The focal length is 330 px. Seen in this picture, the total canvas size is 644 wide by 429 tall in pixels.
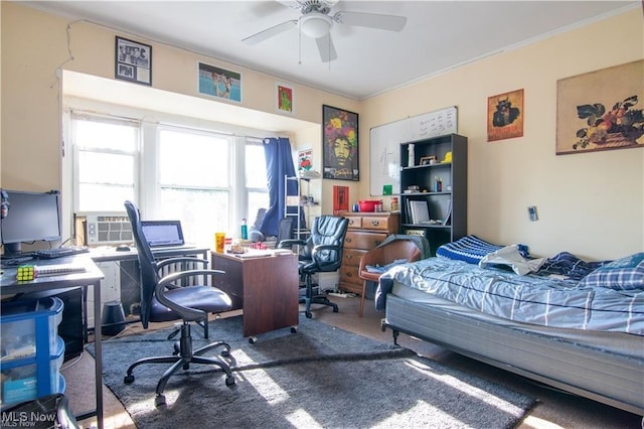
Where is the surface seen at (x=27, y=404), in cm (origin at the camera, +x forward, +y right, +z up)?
(124, -109, -70)

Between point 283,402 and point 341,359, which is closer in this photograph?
point 283,402

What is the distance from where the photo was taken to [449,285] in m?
2.21

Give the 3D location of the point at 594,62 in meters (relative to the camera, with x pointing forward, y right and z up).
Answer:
(2.69, 2.19, 1.22)

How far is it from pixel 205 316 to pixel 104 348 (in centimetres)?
117

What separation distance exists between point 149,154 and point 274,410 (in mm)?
3003

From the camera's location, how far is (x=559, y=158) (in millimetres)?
2889

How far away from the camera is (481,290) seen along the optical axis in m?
2.05

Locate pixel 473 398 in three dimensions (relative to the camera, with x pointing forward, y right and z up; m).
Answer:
(1.86, 0.84, -1.02)

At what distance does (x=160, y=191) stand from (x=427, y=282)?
2994 mm

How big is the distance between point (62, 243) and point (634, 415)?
4066mm

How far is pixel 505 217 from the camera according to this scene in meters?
3.25

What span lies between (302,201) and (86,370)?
8.94 feet

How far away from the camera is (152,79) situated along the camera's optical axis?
3043mm

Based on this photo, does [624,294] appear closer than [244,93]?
Yes

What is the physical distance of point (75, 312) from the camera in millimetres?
2465

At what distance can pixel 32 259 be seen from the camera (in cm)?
210

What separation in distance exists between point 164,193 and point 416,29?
3.06 metres

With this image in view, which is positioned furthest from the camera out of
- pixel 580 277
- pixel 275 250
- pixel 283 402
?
pixel 275 250

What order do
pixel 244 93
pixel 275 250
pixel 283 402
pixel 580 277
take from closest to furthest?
pixel 283 402 < pixel 580 277 < pixel 275 250 < pixel 244 93

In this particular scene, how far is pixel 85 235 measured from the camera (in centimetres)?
314

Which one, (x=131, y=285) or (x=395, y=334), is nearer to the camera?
(x=395, y=334)

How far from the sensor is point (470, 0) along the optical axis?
247cm
